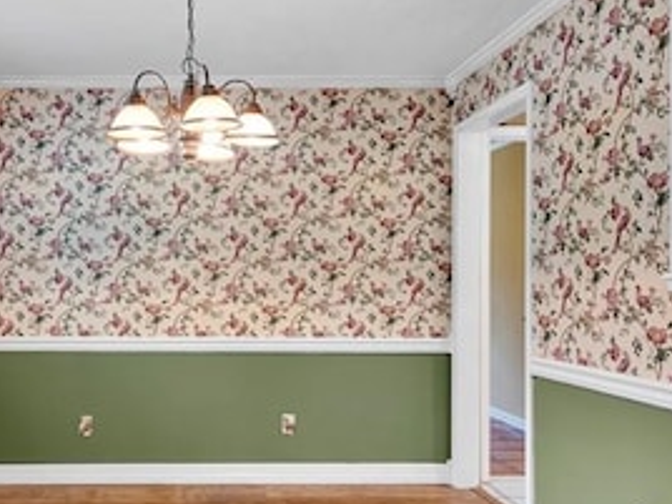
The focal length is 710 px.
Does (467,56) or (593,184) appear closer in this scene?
(593,184)

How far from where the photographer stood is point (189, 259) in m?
4.25

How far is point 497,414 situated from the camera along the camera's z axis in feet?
21.7

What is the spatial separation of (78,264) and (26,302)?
0.40m

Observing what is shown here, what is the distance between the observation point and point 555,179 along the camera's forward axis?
11.4 feet

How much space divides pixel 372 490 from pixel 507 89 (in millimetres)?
2344

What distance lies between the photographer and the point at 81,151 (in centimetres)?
412

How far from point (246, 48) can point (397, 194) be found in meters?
1.32

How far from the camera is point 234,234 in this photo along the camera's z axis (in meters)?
4.31

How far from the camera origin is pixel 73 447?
402 centimetres

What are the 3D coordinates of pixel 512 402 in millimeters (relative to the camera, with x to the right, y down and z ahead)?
(1417, 1290, 6409)

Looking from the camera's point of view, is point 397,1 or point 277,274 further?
point 277,274

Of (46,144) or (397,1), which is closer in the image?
(397,1)

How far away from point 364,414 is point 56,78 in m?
2.77

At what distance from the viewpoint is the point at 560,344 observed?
11.2 ft

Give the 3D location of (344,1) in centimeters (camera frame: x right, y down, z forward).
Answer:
(0, -109, 325)

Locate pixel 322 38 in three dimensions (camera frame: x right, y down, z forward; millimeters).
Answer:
(-106, -1074, 3723)

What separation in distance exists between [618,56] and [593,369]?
122 centimetres

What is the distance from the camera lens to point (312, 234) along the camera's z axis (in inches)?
174

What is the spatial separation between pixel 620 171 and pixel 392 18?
1.25 m

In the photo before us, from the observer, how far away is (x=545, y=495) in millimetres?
3441
